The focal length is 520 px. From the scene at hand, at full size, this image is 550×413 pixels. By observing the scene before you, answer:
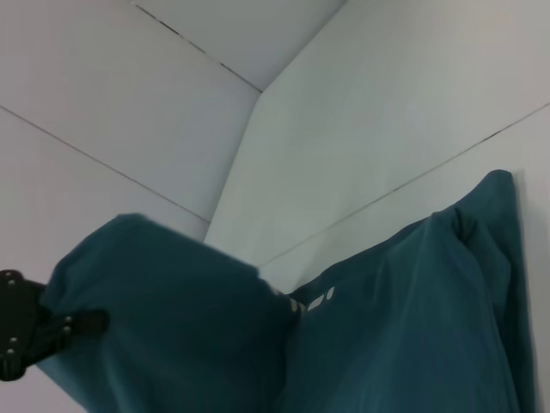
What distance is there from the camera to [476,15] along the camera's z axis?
0.56m

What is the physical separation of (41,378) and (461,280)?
744 millimetres

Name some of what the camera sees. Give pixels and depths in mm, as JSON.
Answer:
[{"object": "lifted fabric", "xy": [173, 327], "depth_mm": 453}]

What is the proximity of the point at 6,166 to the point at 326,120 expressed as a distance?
1.826ft

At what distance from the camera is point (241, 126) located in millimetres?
1243

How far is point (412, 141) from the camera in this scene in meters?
0.54

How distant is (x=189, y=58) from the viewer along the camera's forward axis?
119.4cm

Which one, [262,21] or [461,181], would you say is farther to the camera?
[262,21]

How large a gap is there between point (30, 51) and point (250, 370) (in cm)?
79.5

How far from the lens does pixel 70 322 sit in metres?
0.41

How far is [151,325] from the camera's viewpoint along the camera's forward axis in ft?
1.45

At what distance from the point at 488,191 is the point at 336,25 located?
0.72 metres

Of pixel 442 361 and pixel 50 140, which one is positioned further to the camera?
pixel 50 140

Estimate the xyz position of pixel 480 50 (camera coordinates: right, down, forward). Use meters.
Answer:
(0.198, -0.156, 0.518)

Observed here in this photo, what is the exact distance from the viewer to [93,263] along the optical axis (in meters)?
0.43

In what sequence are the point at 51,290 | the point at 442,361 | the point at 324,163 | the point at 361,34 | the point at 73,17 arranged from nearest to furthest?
1. the point at 442,361
2. the point at 51,290
3. the point at 324,163
4. the point at 361,34
5. the point at 73,17

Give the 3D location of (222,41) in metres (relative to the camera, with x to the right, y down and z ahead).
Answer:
(-0.130, -0.373, 1.171)

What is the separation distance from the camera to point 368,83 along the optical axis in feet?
2.40
